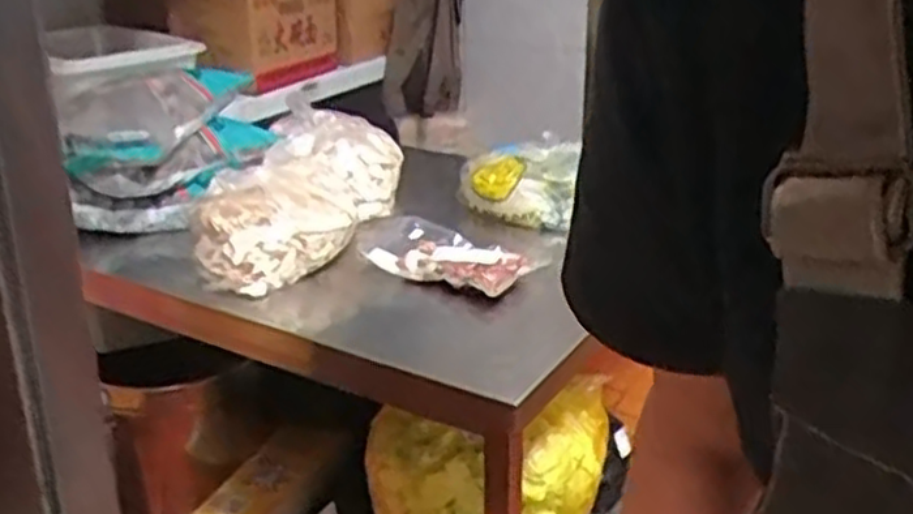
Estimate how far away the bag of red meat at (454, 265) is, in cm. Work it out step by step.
Endpoints: (359, 231), (517, 281)
Real size ≈ 26.2 cm
Size in pixels = √((517 - 359)² + (281 - 231)²) = 166 px
Focal length ≈ 920 px
Depth = focal length × real size / size in pixels = 920 × 26.2 / 166 = 145.2 cm
